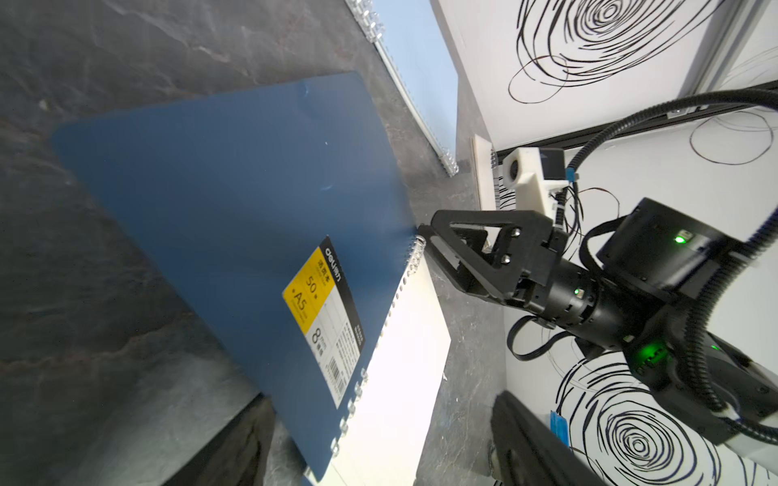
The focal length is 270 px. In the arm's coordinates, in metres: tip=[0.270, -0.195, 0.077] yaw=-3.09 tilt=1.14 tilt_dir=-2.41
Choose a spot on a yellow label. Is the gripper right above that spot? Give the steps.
Yellow label: at (310, 290)
Where the gripper would land: (267, 371)
Offset right in the image ≈ 0.025 m
Offset up in the image ≈ 0.035 m
Image right, in the arm's axes = (cos(yaw), sin(yaw)) = (cos(-3.09), sin(-3.09)) = (-0.999, -0.052)
Image up, in the arm's axes = (-sin(yaw), cos(yaw)) = (0.052, -0.999)
Move = offset right × image right + offset up × image up = 0.025 × (-0.999, -0.052) + 0.035 × (0.052, -0.999) = (-0.023, -0.036) m
New position = tip + move = (0.270, -0.195) + (-0.023, -0.036) = (0.247, -0.231) m
Distance to move = √((-0.023)² + (-0.036)²) = 0.043 m
Lined up (within 0.02 m)? 0.043 ≥ 0.02, so no
